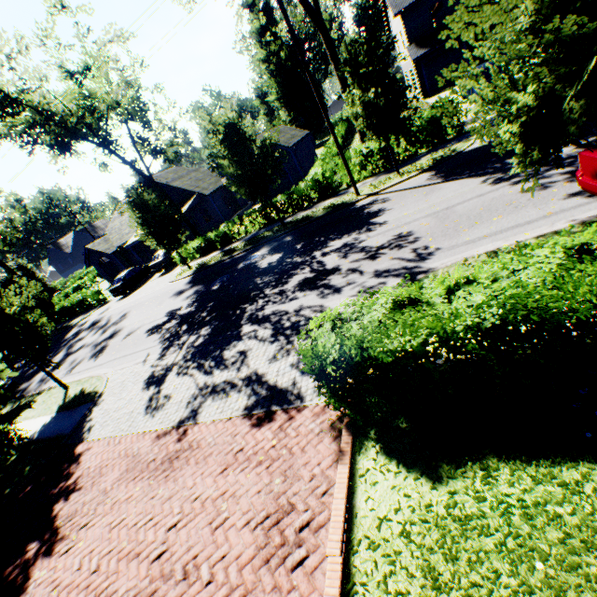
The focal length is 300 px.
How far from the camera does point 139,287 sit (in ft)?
87.4

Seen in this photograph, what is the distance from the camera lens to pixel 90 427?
9.74 metres

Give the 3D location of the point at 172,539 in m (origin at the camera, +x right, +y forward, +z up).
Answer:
(-2.03, 4.80, -3.88)

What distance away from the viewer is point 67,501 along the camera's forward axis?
697 centimetres

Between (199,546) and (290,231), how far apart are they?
15.0 metres

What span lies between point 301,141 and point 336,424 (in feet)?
102

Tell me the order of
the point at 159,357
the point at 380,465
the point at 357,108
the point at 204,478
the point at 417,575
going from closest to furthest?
the point at 417,575, the point at 380,465, the point at 204,478, the point at 159,357, the point at 357,108

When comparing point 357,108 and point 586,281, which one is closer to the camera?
point 586,281

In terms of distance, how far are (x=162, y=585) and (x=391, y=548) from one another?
10.8 ft

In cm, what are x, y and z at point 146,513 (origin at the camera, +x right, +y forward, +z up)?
(-281, 553, -398)

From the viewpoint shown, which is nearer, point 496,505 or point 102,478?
point 496,505

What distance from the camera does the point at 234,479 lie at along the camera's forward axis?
528cm

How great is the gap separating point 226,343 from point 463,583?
26.6 feet

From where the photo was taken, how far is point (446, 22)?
4.00m

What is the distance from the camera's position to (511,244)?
6848 millimetres

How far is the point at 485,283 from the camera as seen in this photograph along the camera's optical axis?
379 cm

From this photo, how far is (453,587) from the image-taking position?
2.88 m

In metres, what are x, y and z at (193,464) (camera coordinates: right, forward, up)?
(-2.15, 6.12, -3.40)

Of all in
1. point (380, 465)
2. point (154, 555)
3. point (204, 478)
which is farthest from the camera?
point (204, 478)

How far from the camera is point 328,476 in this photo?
4.53 meters

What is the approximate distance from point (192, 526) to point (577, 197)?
10781 millimetres

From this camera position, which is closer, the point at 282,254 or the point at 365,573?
the point at 365,573

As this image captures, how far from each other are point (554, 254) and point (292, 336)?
5.88 meters
